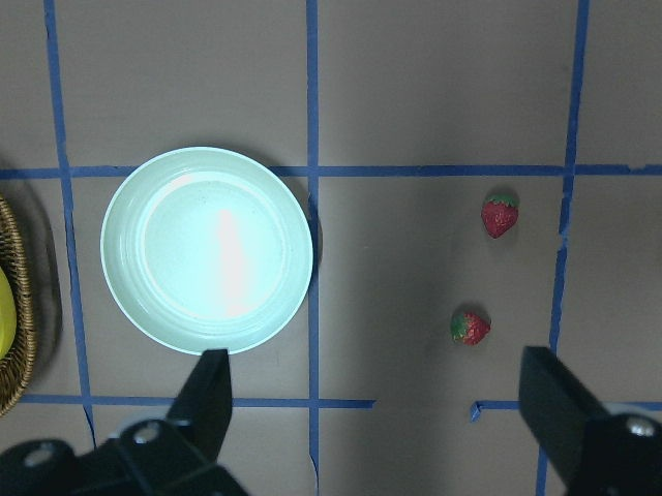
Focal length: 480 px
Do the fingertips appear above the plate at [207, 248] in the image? No.
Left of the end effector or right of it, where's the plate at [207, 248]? Left.
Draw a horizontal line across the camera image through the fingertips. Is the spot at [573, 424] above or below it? Below.
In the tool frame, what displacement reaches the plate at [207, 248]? Left: 14.5 cm, then down: 2.7 cm, then forward: 30.5 cm.
